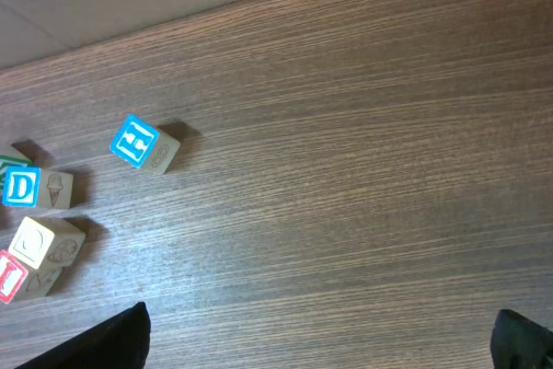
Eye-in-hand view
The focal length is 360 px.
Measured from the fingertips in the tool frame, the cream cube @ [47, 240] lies 0.198 meters left, 0.064 meters down and 0.144 meters forward.
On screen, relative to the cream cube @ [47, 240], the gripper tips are lower.
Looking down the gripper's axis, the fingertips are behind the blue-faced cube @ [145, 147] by 0.169 meters.
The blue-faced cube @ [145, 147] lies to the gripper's left.
